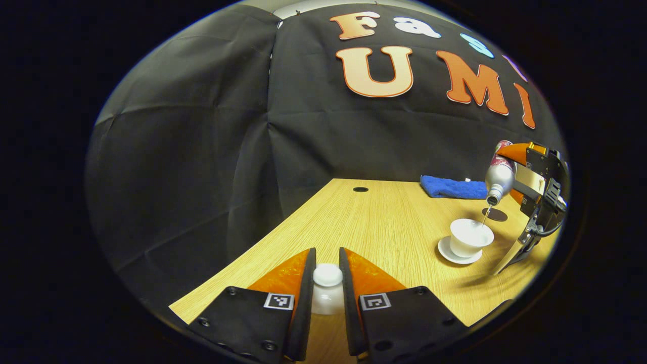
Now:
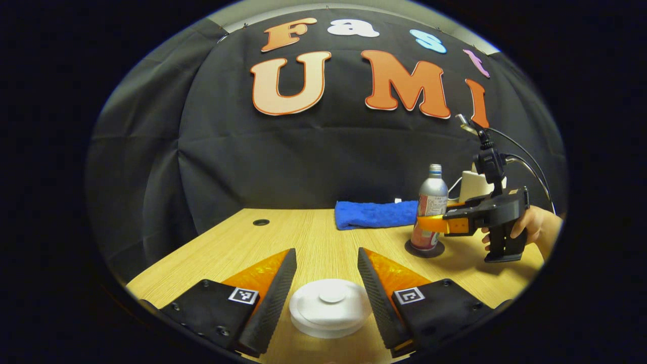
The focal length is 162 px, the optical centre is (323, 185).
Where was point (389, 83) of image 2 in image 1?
[463, 81]
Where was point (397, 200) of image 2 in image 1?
[467, 179]
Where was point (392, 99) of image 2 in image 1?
[466, 94]
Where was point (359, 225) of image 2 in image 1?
[447, 194]
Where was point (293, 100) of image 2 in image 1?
[387, 86]
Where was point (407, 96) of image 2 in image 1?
[477, 93]
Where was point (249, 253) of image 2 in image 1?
[369, 212]
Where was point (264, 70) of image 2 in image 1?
[351, 56]
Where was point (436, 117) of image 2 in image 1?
[499, 113]
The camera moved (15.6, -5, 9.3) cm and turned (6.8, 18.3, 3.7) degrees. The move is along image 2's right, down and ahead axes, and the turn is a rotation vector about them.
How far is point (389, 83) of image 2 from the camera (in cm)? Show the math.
Same point in image 1: (463, 81)
Lens distortion: too large to triangulate
Estimated depth ≈ 43.8 cm
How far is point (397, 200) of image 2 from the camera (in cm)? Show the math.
Same point in image 1: (467, 179)
Lens distortion: too large to triangulate
Estimated depth ≈ 58.1 cm
